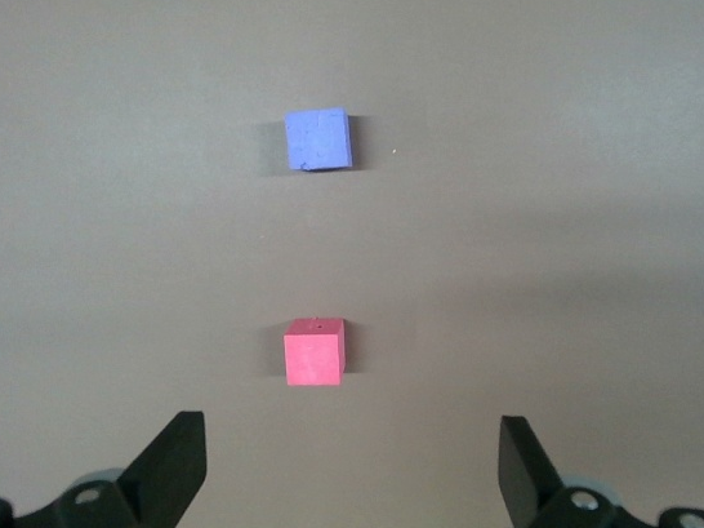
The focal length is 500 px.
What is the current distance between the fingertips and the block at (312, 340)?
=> Approx. 0.394 metres.
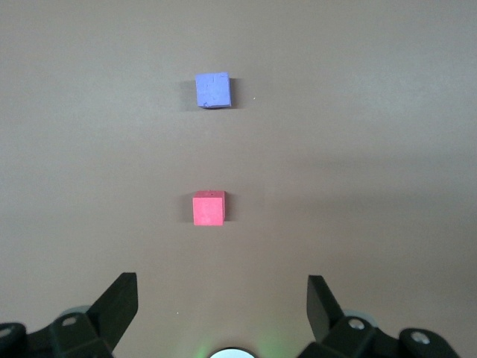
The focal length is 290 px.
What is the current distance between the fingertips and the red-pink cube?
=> Approx. 0.426 metres.
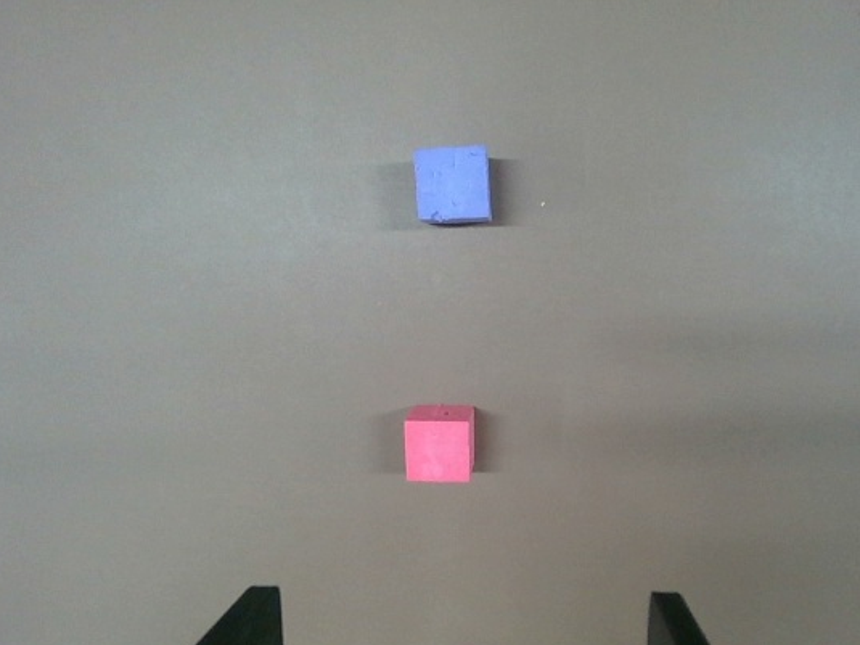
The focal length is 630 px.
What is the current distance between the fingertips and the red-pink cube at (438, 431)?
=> Approx. 0.416 metres.
